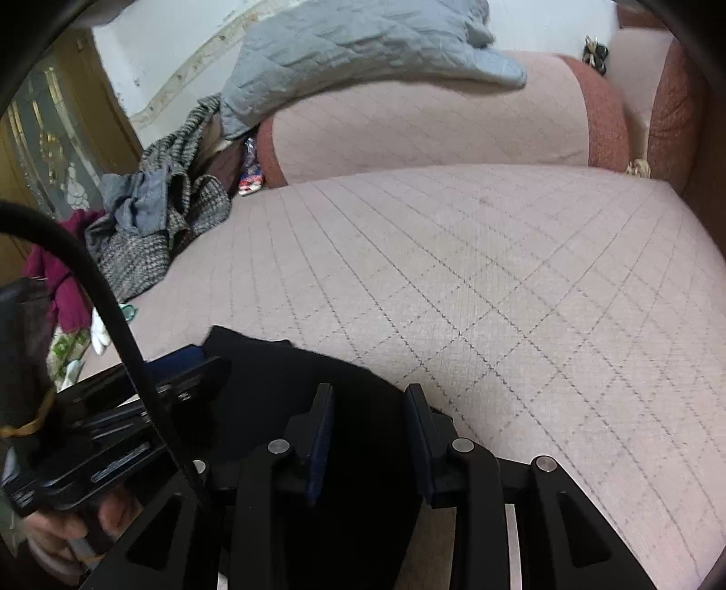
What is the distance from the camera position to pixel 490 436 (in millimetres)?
147

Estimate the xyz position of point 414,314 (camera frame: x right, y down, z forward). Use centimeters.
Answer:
(3.8, -0.6, 22.0)

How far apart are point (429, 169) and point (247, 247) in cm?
31.4

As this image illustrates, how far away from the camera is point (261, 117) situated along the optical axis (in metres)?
0.508

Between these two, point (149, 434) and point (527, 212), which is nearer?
point (149, 434)

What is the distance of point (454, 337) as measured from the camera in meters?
0.197

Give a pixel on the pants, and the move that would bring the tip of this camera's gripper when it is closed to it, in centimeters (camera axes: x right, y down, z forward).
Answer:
[272, 376], offset (-5.7, -0.5, 2.8)

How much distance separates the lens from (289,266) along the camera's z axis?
315 mm

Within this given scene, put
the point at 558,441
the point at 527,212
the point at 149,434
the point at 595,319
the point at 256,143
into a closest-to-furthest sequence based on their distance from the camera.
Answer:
the point at 149,434 < the point at 558,441 < the point at 595,319 < the point at 527,212 < the point at 256,143

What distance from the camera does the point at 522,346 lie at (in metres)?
0.176

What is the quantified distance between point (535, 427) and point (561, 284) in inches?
4.96

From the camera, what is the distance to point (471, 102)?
0.333m

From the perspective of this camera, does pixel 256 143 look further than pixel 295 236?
Yes

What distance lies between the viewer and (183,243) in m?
0.500

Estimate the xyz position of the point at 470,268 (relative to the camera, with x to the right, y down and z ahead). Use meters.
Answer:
(0.092, -0.048, 0.235)

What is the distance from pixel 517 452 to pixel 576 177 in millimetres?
401

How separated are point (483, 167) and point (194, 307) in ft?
1.543

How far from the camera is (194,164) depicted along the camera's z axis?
1.680 ft
